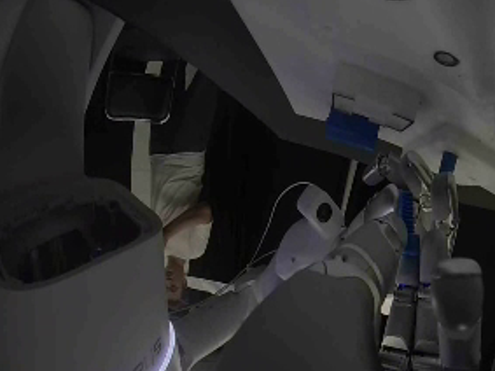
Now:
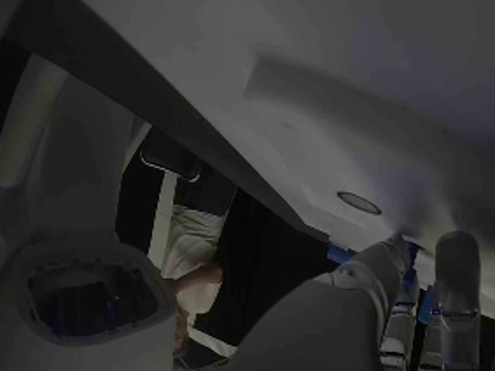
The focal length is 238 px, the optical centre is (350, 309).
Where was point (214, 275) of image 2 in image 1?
[203, 215]
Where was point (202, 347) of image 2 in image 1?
[199, 292]
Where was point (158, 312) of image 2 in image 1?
[141, 235]
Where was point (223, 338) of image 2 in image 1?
[219, 278]
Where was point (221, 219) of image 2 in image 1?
[201, 155]
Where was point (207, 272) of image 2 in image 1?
[195, 213]
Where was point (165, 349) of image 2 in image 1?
[155, 275]
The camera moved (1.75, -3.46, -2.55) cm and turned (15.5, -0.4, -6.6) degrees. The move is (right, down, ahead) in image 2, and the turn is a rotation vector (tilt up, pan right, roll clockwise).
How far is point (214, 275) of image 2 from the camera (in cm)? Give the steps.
Same point in image 1: (203, 215)
Lens distortion: too large to triangulate
Depth ≈ 123.6 cm
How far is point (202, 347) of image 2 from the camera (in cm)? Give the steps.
Same point in image 1: (199, 292)
Lens distortion: too large to triangulate
Depth ≈ 170.3 cm
